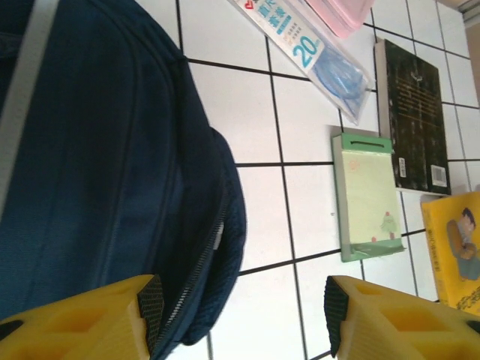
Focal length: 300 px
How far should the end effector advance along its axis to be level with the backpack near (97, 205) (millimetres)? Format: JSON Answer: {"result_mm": 70}
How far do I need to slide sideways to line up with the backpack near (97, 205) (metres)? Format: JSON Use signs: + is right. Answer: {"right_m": -0.079}
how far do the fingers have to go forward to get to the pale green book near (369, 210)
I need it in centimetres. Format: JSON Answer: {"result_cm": 22.6}
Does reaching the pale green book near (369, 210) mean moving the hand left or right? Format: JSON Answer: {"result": "right"}
